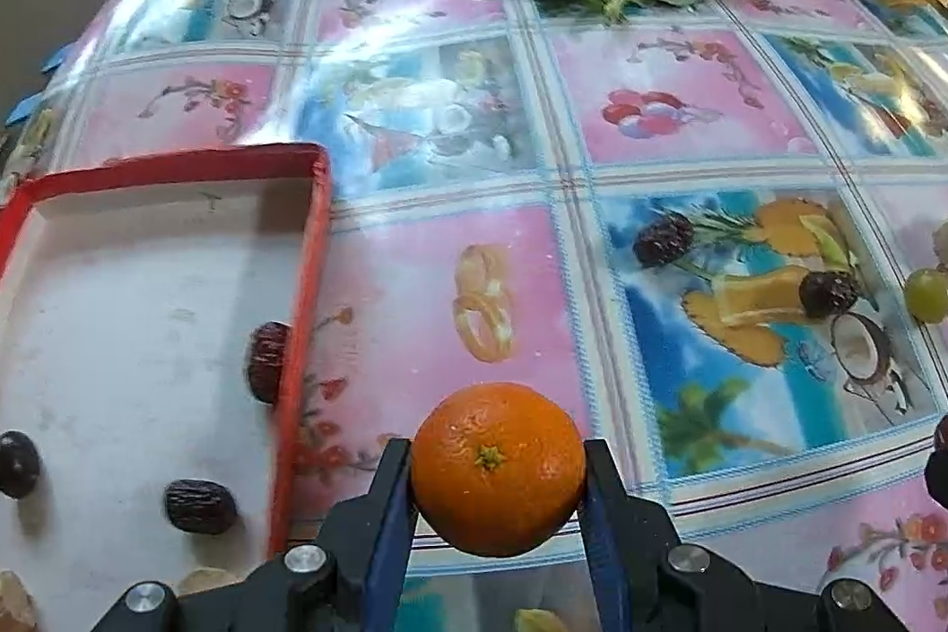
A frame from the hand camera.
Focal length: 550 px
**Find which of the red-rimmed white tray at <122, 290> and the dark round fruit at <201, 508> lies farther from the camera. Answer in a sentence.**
Between the red-rimmed white tray at <122, 290> and the dark round fruit at <201, 508>, the greater distance from the camera belongs to the red-rimmed white tray.

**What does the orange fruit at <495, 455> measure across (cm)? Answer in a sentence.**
In reality, the orange fruit at <495, 455> is 3.4 cm wide.

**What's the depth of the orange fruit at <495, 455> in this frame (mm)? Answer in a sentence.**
Relative to the camera, the orange fruit at <495, 455> sits at a depth of 100 mm.

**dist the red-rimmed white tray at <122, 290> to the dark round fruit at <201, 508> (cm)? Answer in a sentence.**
distance from the red-rimmed white tray at <122, 290> to the dark round fruit at <201, 508> is roughly 12.7 cm

